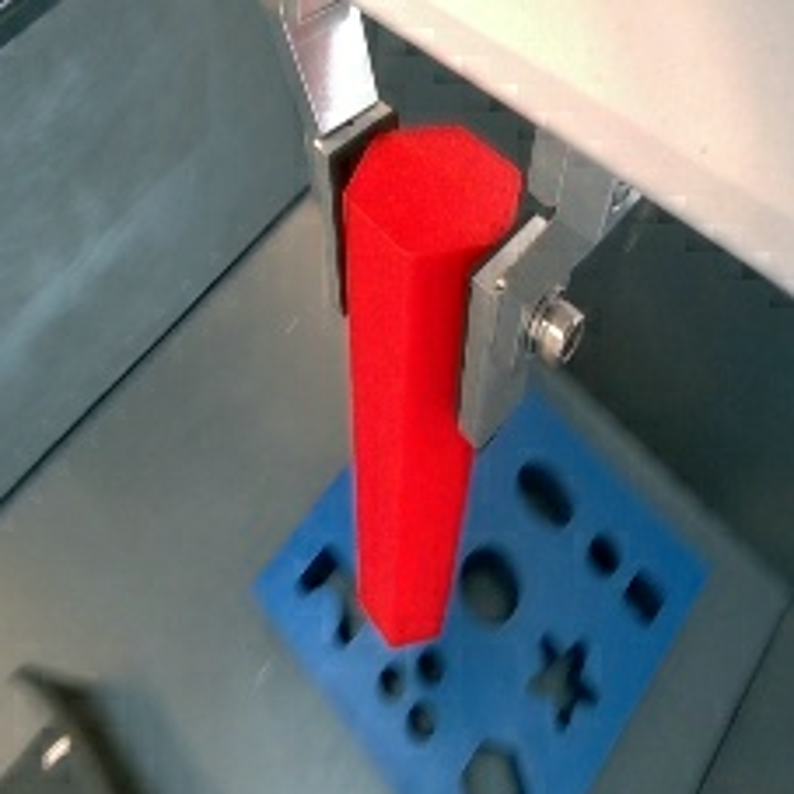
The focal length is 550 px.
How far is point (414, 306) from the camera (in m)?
0.120
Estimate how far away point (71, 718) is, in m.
0.367
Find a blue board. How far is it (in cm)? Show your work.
Pixel: (568, 596)
Edges: (359, 737), (661, 522)
Size in the image = sqrt((661 - 359)^2 + (737 - 522)^2) = 371 px
True size: about 23.7 cm
Distance from the camera = focal length * true size / size in the image = 550 * 23.7 / 371 = 35.1 cm
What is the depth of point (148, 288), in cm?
49.9
